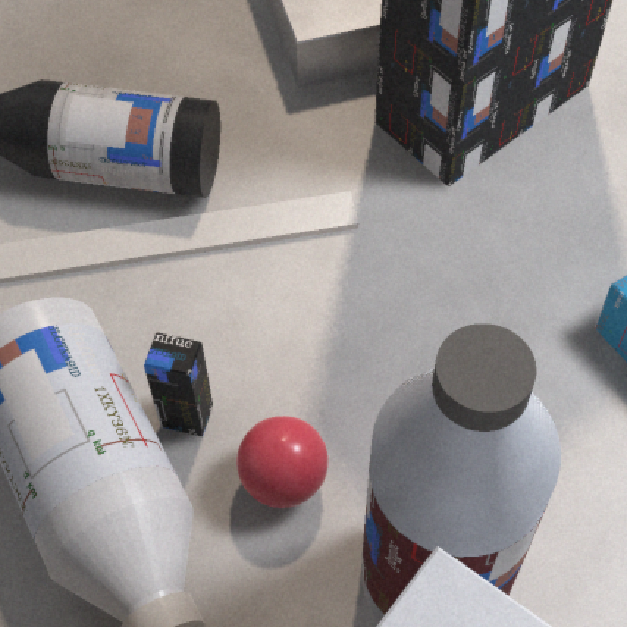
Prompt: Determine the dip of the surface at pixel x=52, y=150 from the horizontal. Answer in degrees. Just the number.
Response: 63

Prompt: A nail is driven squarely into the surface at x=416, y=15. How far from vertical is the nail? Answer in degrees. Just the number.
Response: 90

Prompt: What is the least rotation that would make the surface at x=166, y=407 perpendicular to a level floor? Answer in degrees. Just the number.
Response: 0

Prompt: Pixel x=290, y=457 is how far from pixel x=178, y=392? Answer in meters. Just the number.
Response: 0.056

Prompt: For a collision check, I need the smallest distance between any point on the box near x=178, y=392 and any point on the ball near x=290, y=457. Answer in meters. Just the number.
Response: 0.023

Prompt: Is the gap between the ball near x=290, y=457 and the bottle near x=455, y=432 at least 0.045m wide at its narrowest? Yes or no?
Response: No

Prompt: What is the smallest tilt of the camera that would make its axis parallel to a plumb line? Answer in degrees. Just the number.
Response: 32

